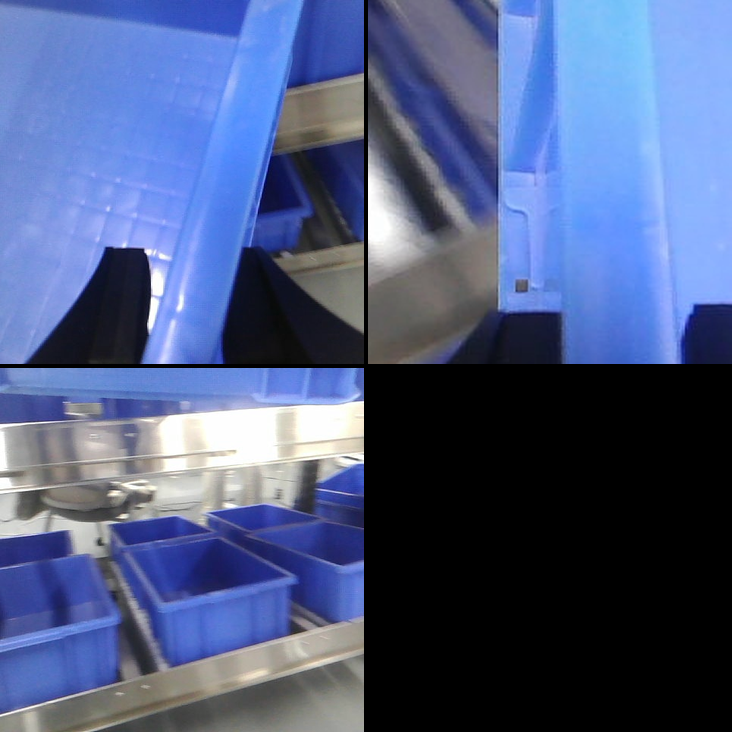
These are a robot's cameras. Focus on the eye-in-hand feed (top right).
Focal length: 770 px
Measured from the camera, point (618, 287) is 10 cm away.
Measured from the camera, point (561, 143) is 11 cm away.
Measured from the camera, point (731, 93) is 30 cm away.
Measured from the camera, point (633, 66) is 11 cm away.
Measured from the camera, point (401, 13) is 52 cm away.
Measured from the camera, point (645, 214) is 10 cm away.
